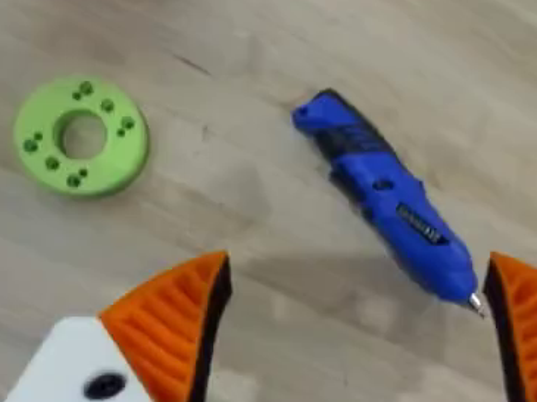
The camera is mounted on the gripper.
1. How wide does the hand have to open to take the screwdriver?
around 2.1 inches
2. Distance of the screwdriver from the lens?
around 16.5 inches
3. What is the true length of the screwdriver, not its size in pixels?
around 9.0 inches
